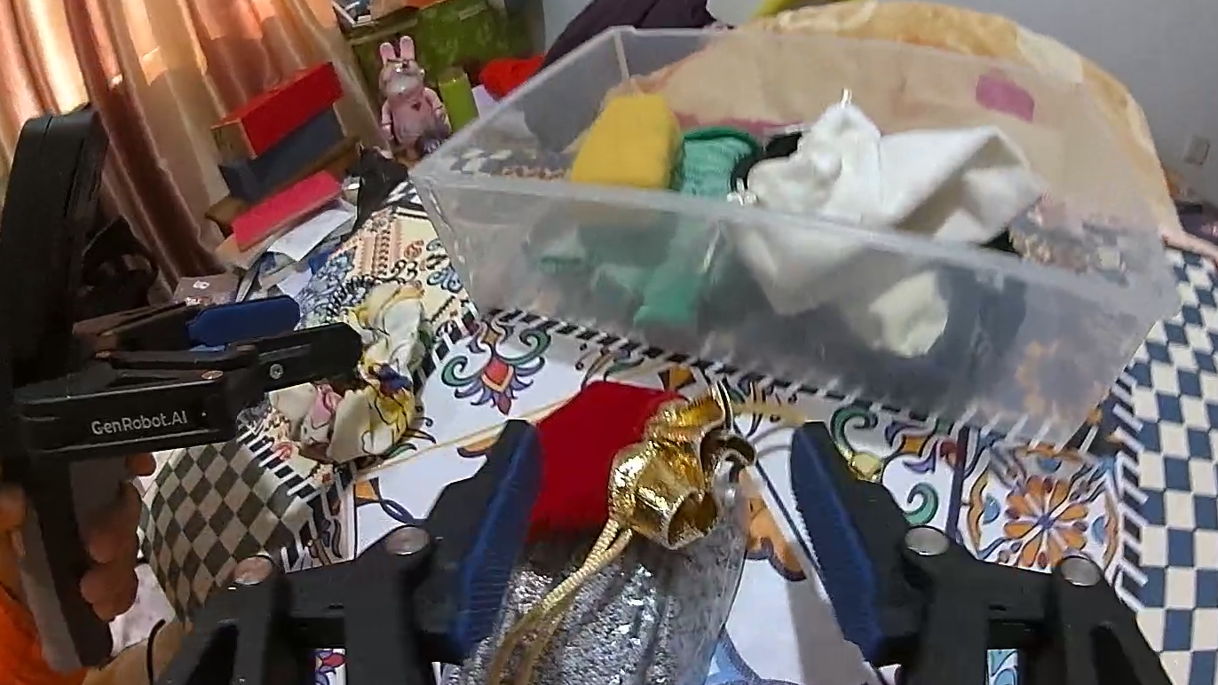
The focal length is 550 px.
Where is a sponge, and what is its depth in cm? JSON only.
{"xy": [630, 144], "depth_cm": 20.3}
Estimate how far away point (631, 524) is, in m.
0.11
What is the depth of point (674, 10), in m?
0.84
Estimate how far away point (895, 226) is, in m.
0.16
